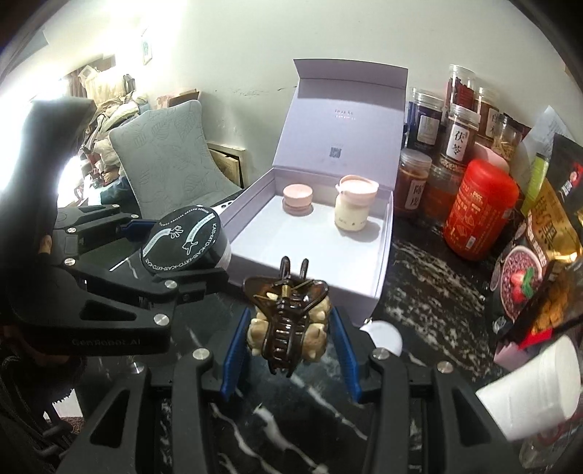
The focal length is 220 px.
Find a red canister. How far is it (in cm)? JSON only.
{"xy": [476, 222], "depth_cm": 25.0}
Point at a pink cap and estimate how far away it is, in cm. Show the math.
Pixel: (359, 190)
Edge pixels: (338, 183), (375, 196)
Size in pixels = sqrt((375 - 338)^2 + (196 - 183)^2) = 39 px
Physical size ≈ 5.7 cm
Depth = focal length * physical size / size in pixels = 220 * 5.7 / 39 = 32.2 cm
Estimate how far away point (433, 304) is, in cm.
24.8
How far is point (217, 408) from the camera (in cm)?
17.4
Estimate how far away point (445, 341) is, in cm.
20.9
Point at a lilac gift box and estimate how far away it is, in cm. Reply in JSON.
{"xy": [343, 125], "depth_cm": 35.4}
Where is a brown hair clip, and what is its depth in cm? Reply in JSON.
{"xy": [298, 295], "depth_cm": 11.3}
